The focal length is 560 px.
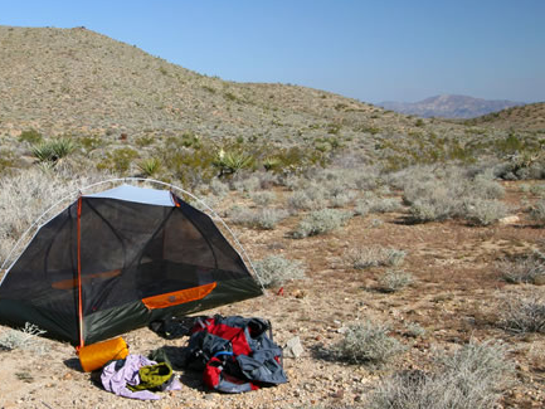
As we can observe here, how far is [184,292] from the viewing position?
635 centimetres

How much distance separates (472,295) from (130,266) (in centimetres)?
407

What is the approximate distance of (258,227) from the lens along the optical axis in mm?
11028

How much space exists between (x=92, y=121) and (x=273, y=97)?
26.6 m

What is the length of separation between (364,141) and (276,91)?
32.1m

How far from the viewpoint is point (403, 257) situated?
27.2 ft

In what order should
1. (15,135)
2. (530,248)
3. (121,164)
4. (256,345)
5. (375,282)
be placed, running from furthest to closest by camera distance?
1. (15,135)
2. (121,164)
3. (530,248)
4. (375,282)
5. (256,345)

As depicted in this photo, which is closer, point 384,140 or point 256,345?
point 256,345

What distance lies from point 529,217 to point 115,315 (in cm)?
864

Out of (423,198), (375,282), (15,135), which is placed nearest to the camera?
(375,282)

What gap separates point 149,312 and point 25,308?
1.32 meters

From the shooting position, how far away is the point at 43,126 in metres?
33.0

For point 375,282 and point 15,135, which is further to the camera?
point 15,135

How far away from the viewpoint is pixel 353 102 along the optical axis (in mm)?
60755

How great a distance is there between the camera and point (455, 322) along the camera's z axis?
19.5ft

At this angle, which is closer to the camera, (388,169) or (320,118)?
(388,169)

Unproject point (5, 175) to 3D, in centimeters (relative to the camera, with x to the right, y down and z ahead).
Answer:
(-642, -70, 1302)

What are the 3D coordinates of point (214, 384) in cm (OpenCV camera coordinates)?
(-47, 146, 449)

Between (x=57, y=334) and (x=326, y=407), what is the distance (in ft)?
9.78

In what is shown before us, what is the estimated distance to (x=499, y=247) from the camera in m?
9.08

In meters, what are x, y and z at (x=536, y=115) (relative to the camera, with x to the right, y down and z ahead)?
(26.99, -9.17, 59.11)

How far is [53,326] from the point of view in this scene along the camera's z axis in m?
5.62

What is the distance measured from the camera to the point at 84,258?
19.7 ft
